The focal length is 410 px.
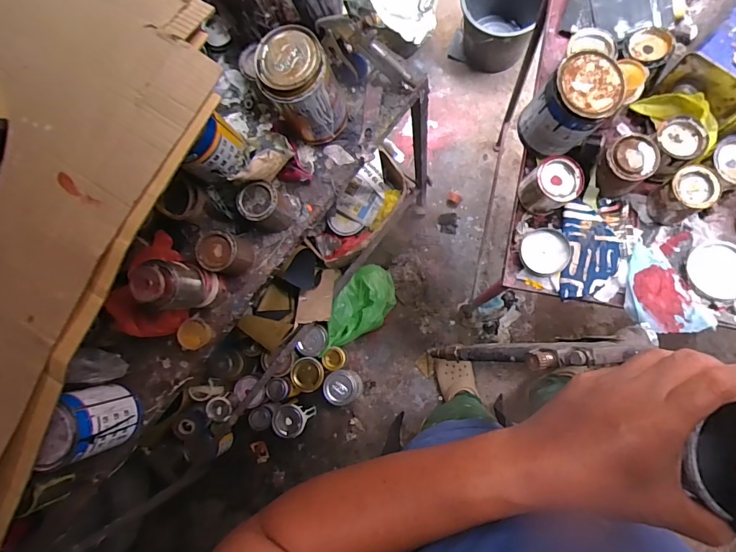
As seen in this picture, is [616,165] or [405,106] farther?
[405,106]

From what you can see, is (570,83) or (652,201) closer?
(570,83)

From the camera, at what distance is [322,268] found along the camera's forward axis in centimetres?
121.0

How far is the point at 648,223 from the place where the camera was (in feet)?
2.133

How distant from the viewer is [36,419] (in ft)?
1.827

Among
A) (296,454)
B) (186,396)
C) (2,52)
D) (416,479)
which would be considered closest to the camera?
(416,479)

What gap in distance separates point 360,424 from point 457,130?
1.034 meters

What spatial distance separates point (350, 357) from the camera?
1.340m

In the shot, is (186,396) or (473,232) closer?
(186,396)

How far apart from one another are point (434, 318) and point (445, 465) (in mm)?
1064

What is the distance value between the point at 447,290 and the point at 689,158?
799mm

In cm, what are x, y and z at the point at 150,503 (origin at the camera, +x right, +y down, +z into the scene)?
(-64.8, 68.1, 123.9)

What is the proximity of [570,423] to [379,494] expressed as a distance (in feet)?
0.490

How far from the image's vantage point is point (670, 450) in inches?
9.24

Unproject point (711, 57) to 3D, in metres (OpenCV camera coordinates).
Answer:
(0.480, -0.304, 0.562)

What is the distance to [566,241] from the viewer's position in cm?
64.7

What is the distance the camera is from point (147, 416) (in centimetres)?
70.0

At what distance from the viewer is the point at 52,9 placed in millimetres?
613

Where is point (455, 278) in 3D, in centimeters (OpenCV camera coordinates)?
(28.9, 0.8, 133.3)

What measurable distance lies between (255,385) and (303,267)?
1.285 feet

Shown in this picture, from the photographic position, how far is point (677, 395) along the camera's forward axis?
235mm

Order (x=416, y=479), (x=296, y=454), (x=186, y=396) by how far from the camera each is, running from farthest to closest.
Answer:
(x=296, y=454), (x=186, y=396), (x=416, y=479)

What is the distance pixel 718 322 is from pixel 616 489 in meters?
0.537
